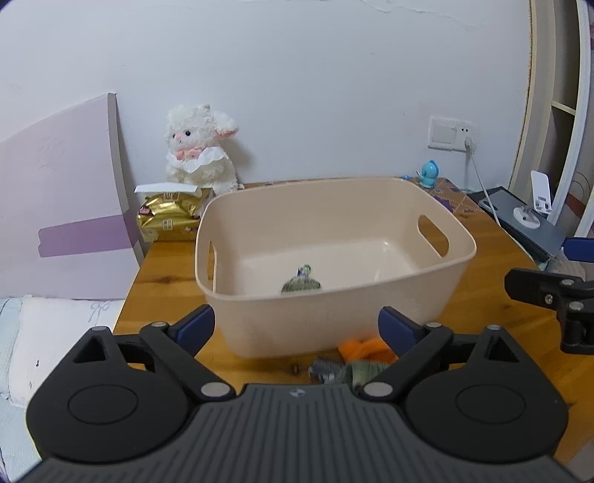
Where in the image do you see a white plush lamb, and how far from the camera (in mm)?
(201,149), 514 mm

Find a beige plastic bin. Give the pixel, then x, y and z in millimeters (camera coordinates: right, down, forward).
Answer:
[316, 208], at (26, -51, 414)

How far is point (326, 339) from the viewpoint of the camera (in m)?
0.274

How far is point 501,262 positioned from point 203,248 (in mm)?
504

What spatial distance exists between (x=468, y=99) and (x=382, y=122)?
0.943 ft

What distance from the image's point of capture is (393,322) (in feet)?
0.408

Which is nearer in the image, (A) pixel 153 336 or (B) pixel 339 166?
(A) pixel 153 336

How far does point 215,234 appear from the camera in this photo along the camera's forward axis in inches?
14.04

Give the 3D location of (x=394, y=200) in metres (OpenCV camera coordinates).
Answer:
(0.151, -0.068, 0.419)

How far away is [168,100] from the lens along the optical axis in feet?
1.756

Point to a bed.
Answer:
(45,334)

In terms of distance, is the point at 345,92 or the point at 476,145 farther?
the point at 476,145

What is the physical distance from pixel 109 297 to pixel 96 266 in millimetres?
113

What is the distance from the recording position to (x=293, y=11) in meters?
0.452

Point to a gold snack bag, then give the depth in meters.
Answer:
(167, 216), 0.470 meters

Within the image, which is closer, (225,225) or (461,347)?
(461,347)

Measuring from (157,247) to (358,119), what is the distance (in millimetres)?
538

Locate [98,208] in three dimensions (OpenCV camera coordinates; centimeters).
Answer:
(-49.6, -8.6, 55.5)

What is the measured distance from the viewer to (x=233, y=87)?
545 mm

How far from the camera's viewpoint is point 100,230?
0.580 m

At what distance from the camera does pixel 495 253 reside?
17.33 inches
